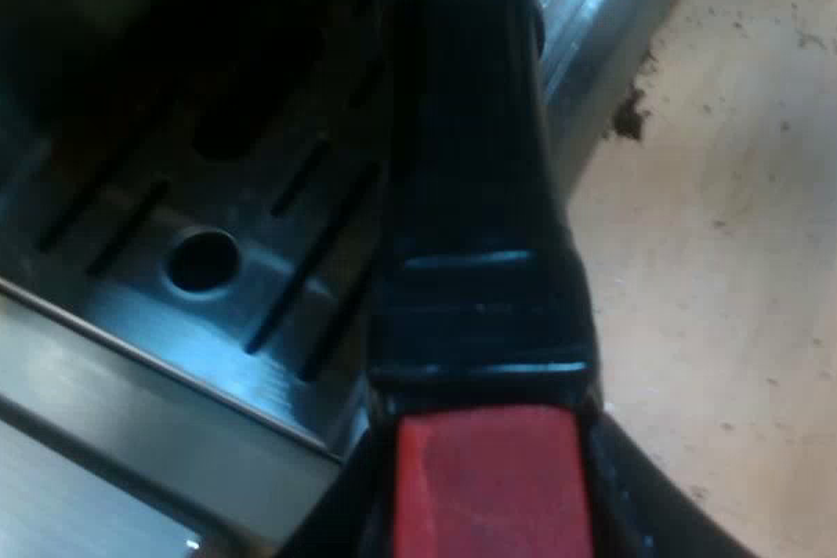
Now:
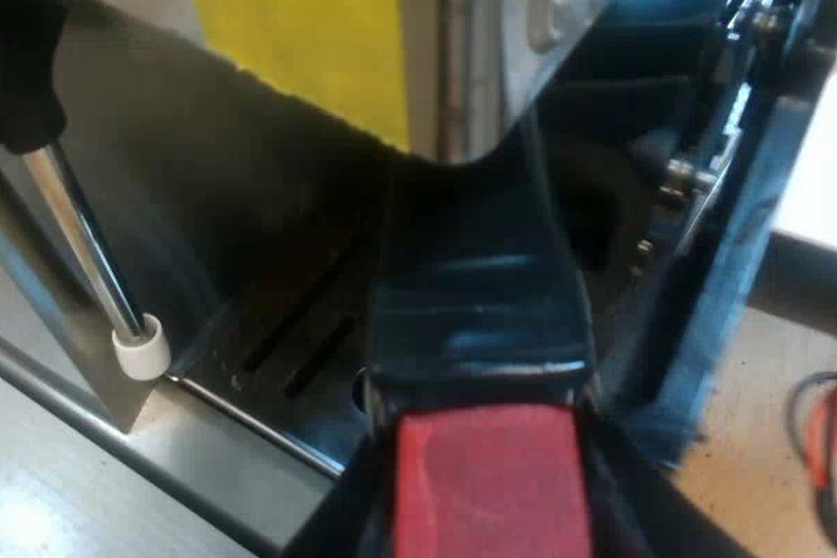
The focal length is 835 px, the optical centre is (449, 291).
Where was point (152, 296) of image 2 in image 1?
out of view
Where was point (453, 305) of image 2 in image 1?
moved
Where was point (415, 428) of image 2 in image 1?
moved
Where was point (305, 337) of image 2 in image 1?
[111, 206]
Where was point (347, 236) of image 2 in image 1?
[160, 87]
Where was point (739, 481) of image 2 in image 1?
[630, 333]
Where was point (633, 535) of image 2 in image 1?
on the gripper
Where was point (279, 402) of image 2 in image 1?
[80, 282]
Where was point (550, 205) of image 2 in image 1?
moved
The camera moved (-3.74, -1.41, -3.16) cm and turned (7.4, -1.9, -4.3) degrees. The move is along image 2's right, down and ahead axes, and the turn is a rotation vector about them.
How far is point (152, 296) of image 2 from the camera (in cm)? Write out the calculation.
Same point in image 1: out of view, so can't triangulate
Depth by eye ≈ 22.6 cm
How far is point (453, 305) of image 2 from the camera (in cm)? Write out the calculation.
Same point in image 1: it moved, so can't triangulate
Depth by eye ≈ 9.8 cm
